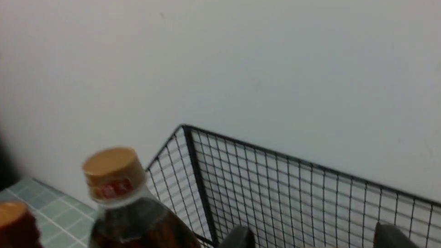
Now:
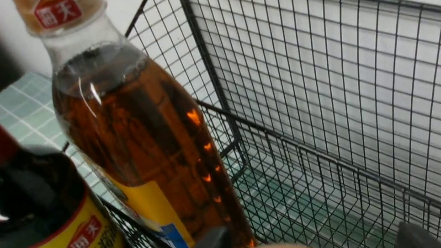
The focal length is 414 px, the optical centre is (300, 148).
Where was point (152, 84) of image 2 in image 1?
[169, 231]
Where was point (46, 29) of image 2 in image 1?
[106, 198]
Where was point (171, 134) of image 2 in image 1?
out of view
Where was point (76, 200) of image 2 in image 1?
out of view
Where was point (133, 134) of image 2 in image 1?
out of view
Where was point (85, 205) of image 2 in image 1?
out of view
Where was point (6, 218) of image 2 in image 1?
out of view
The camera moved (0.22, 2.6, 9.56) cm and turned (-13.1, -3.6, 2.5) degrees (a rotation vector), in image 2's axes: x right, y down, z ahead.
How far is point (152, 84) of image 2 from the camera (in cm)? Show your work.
Same point in image 1: (169, 231)
Lens distortion: small
With the camera's turn undone = (169, 231) rotated by (13.1, 3.6, -2.5) degrees = (201, 140)
Shift in y = 140 - 84 = 56 px
Pixels from centre = 140 - 148 = -8 px
Depth = (focal length · move down - pixels from centre · move ahead) / shift = (414 · 2.6 - (-8) · 9.56) / 56 = (1076.4 - (-76.48)) / 56 = 1152.88 / 56 = 20.6 cm
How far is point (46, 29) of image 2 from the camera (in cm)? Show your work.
Same point in image 1: (106, 198)
Lens distortion: small
With the camera's turn undone = (106, 198) rotated by (13.1, 3.6, -2.5) degrees = (138, 110)
Shift in x = 138 - 46 = 92 px
Pixels from centre = 138 - 300 = -162 px
Depth = (focal length · move right - pixels from centre · move ahead) / shift = (414 · 0.22 - (-162) · 9.56) / 92 = (91.08 - (-1548.72)) / 92 = 1639.8 / 92 = 17.8 cm
